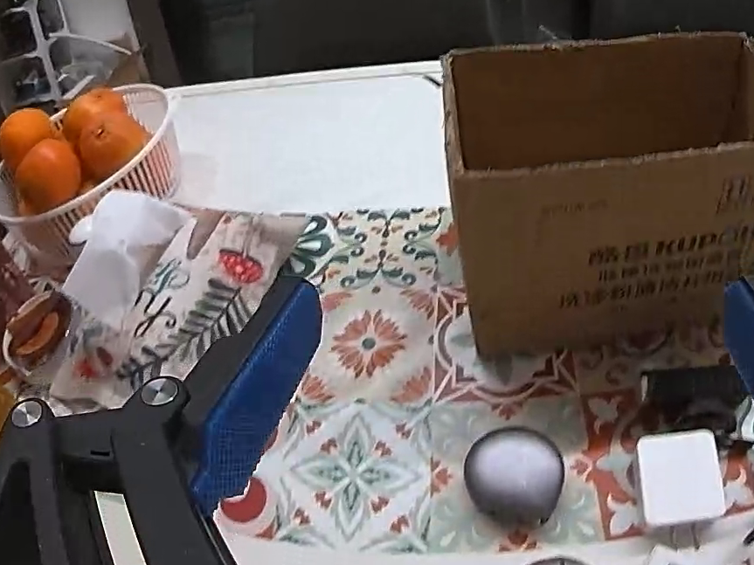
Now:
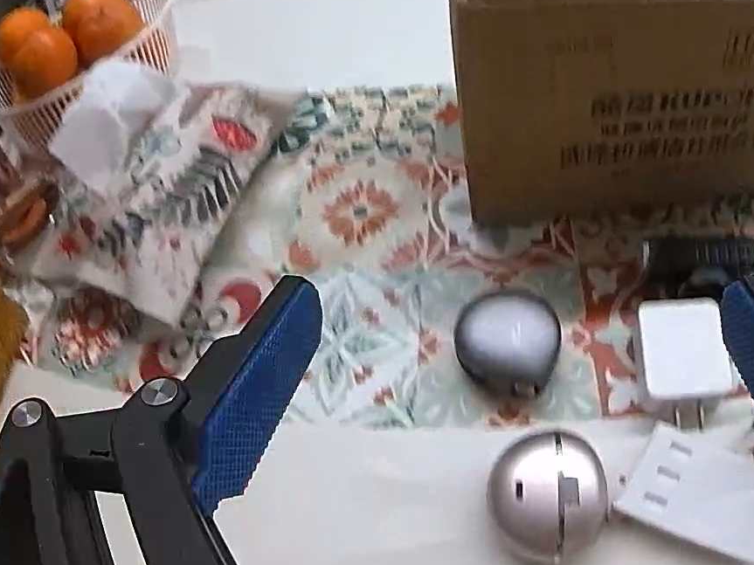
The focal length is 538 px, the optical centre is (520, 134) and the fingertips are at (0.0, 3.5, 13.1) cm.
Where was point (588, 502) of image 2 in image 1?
out of view
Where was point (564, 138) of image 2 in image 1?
[563, 287]
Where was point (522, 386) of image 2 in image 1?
[529, 518]
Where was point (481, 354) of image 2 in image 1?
[490, 491]
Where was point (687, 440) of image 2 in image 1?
[683, 559]
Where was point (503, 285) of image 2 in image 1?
[509, 420]
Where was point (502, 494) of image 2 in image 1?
out of view
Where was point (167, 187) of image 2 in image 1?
[179, 323]
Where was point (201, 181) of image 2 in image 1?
[212, 315]
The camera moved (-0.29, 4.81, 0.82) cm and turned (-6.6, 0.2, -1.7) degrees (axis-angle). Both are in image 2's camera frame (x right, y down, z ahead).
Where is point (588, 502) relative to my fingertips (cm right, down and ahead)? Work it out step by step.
Same point in image 1: out of view, so can't triangulate
Depth by eye: about 18.1 cm
Right of the camera: about 2.8 cm
Down from the camera: about 15.0 cm
Offset = (right, down, depth) - fingertips = (2.8, 15.0, 18.1) - (0.0, 3.5, 13.1) = (2.8, 11.5, 5.0) cm
Would the fingertips close on that exact spot? no
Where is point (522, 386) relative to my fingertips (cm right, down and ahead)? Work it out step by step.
Same point in image 1: (529, 518)
Lens distortion: too large to triangulate
Depth by eye: about 23.4 cm
Right of the camera: about 0.1 cm
Down from the camera: about 11.9 cm
Offset = (right, down, depth) - fingertips = (0.1, 11.9, 23.4) - (0.0, 3.5, 13.1) = (0.1, 8.4, 10.3) cm
Would the fingertips close on that exact spot? no
